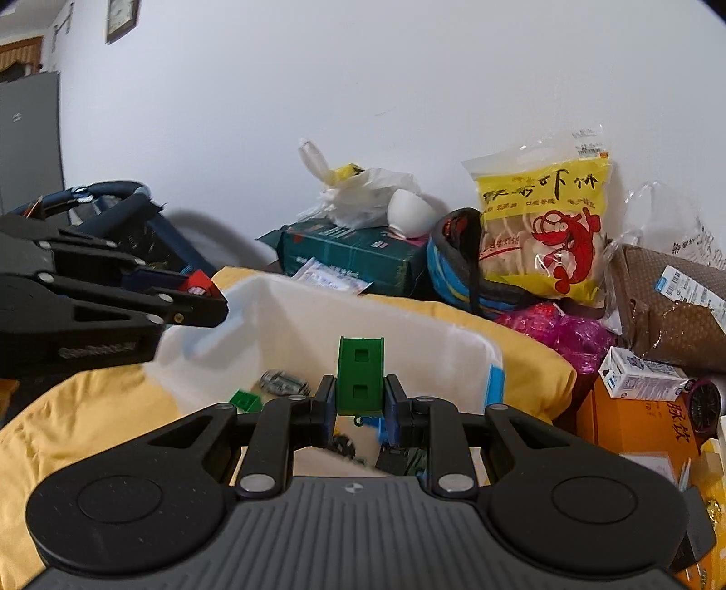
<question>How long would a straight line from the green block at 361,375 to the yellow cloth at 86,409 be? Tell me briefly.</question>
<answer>Roughly 40.8 cm in a straight line.</answer>
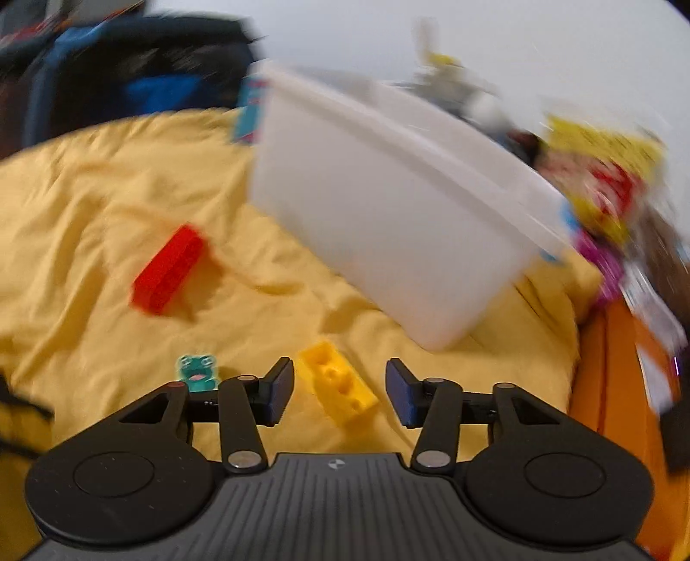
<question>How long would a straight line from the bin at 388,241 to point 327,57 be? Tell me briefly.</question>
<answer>Roughly 89.2 cm in a straight line.</answer>
